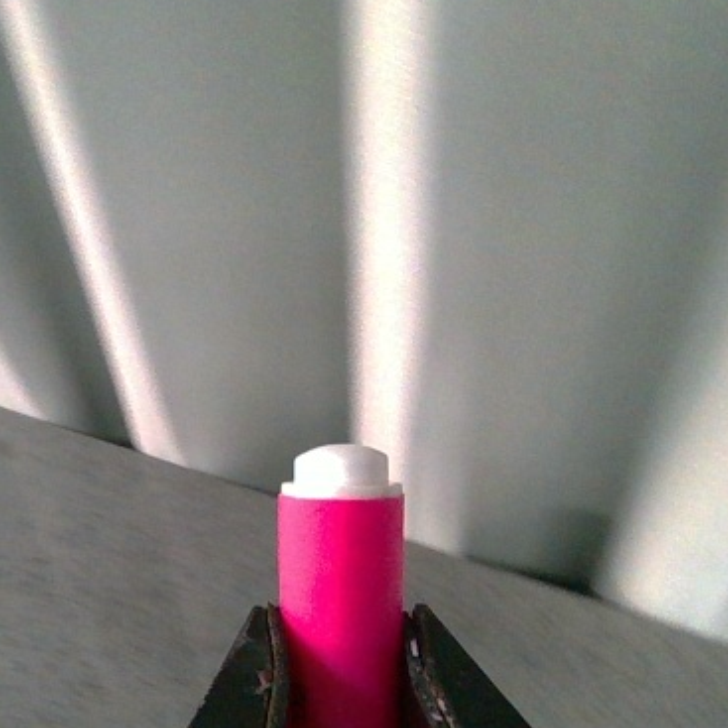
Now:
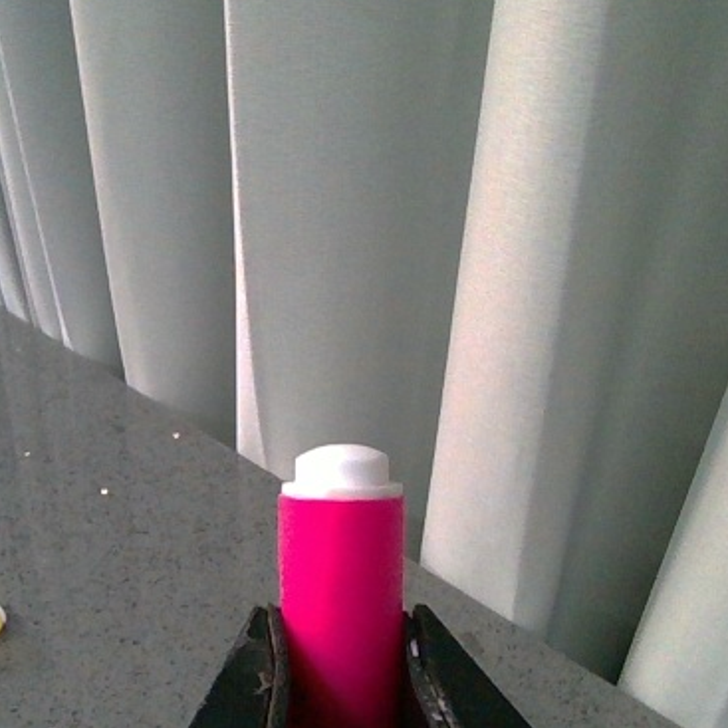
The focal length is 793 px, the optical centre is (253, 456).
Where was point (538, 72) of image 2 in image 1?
[44, 26]
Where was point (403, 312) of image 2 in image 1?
[52, 234]
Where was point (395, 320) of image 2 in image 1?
[48, 242]
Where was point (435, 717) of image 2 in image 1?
on the gripper
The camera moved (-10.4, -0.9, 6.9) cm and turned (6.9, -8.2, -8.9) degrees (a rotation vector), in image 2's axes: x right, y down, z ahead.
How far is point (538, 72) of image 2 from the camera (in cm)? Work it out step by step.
Same point in image 1: (44, 26)
Lens distortion: small
With the camera's turn undone = (44, 26) rotated by (-6.9, 8.2, 8.9) degrees = (226, 133)
Shift in x = 226 - 538 = -312 px
Pixels from centre = 226 - 253 = -27 px
Depth = (focal length * move right - pixels from centre * move ahead) / shift = (793 * (-10.4) - (-27) * 6.9) / (-312) = (-8247.2 - (-186.3)) / (-312) = -8060.9 / (-312) = 25.8 cm
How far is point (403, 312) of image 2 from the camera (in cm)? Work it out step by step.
Same point in image 1: (52, 234)
Lens distortion: small
With the camera's turn undone = (52, 234) rotated by (-6.9, 8.2, 8.9) degrees = (200, 319)
Shift in x = 200 - 403 = -203 px
Pixels from centre = 200 - 253 = -53 px
Depth = (focal length * move right - pixels from centre * move ahead) / shift = (793 * (-10.4) - (-53) * 6.9) / (-203) = (-8247.2 - (-365.7)) / (-203) = -7881.5 / (-203) = 38.8 cm
